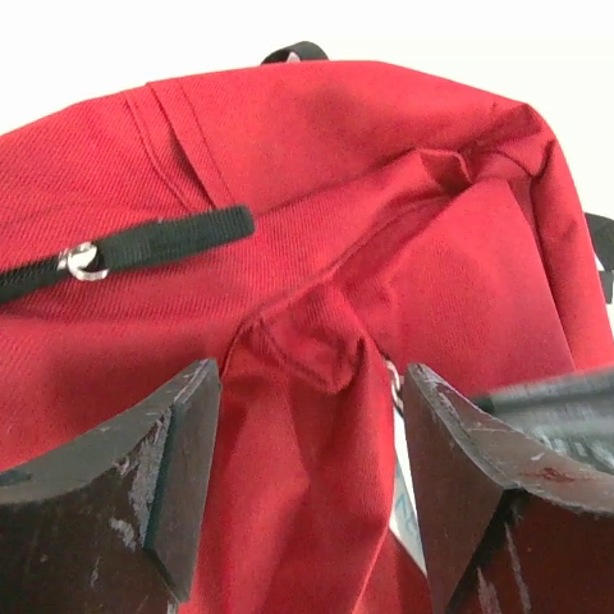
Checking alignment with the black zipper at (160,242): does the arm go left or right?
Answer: Left
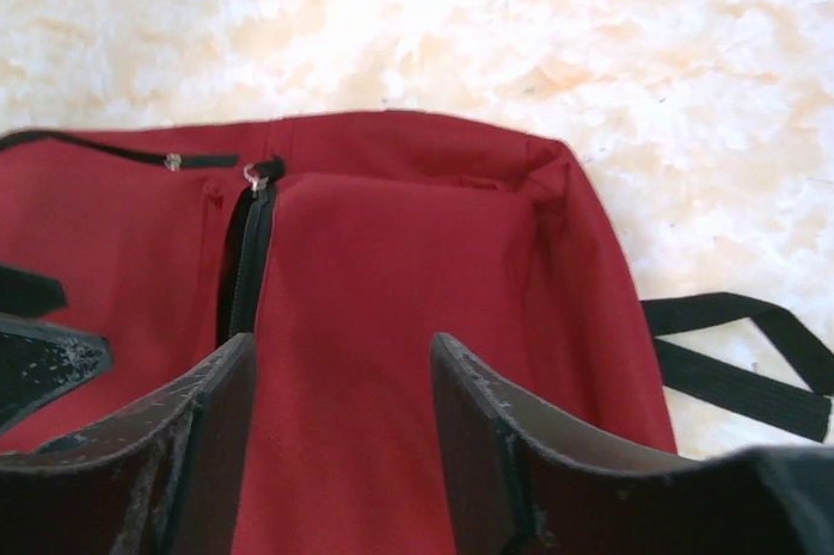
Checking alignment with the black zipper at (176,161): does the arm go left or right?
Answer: Left
